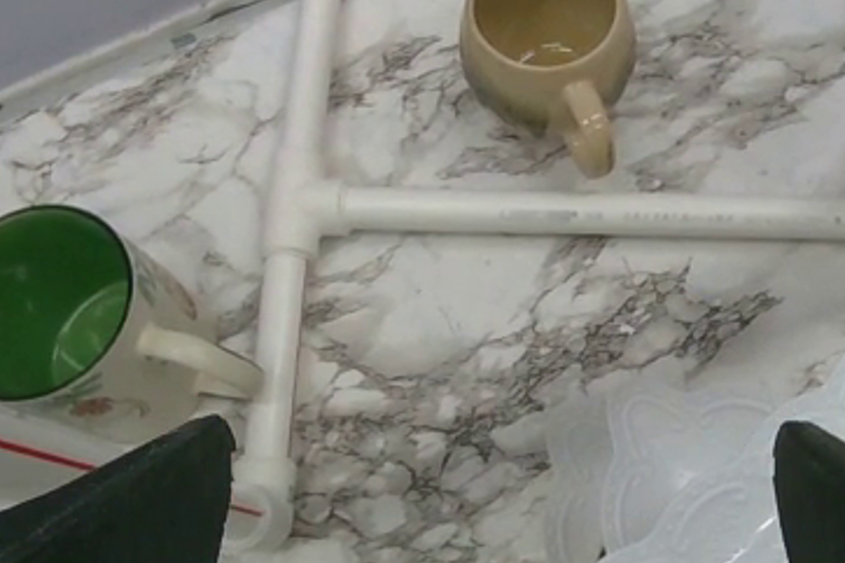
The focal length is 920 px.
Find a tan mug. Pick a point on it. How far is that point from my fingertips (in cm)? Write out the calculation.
Where the fingertips would meet: pixel (500, 441), depth ≈ 14.9 cm
Tan mug: pixel (547, 29), depth ≈ 54.8 cm
Ahead = object depth - fingertip depth = 54.8 - 14.9 = 39.9 cm
Right of the fingertips ≈ 1.0 cm
Down from the fingertips ≈ -19.5 cm
Total distance = √(ahead² + right² + down²) = √(39.9² + 1.0² + (-19.5)²) = 44.4 cm
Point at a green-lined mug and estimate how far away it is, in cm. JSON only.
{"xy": [31, 302], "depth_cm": 48.5}
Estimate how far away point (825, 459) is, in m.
0.125
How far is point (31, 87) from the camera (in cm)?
61.3
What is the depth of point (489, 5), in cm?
51.8
